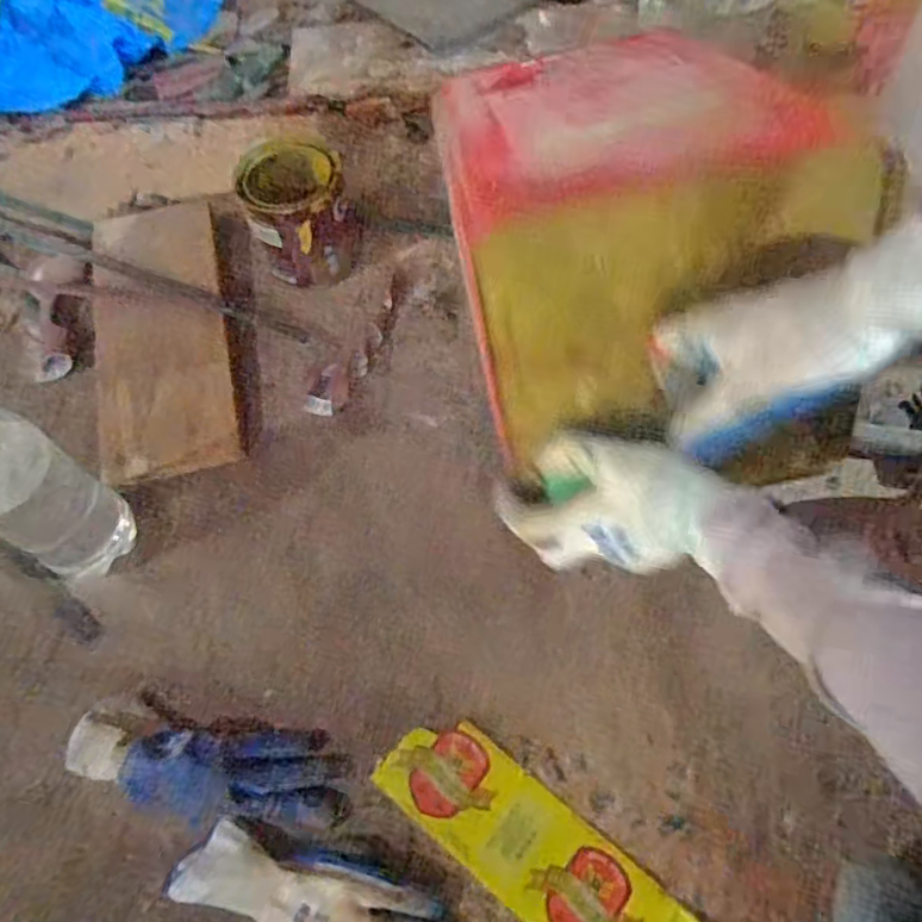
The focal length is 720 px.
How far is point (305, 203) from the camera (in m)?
0.740
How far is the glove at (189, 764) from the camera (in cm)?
55.8
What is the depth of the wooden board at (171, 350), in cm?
76.6
